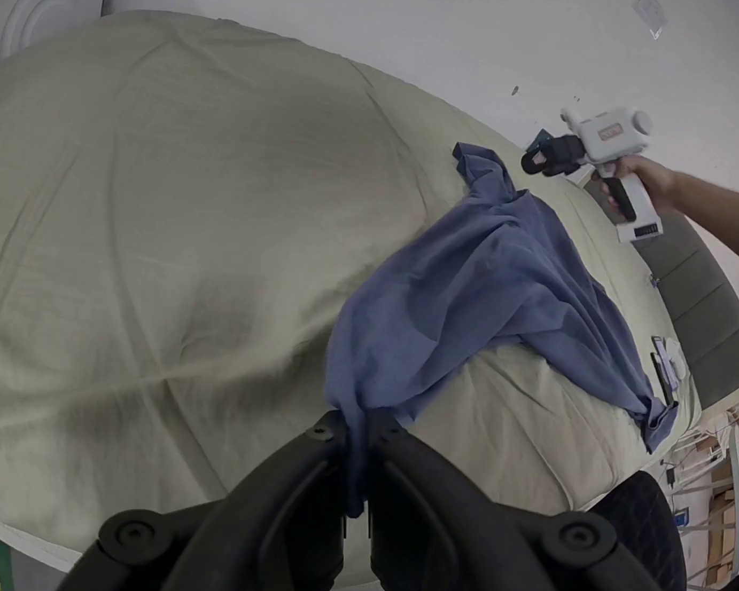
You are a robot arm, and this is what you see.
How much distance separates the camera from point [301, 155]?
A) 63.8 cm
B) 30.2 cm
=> B
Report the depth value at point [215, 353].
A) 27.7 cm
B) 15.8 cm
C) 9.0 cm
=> B
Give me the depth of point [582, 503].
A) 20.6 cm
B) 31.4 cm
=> A
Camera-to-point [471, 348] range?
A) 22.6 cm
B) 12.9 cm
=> A
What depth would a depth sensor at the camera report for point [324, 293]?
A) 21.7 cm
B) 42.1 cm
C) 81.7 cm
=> A
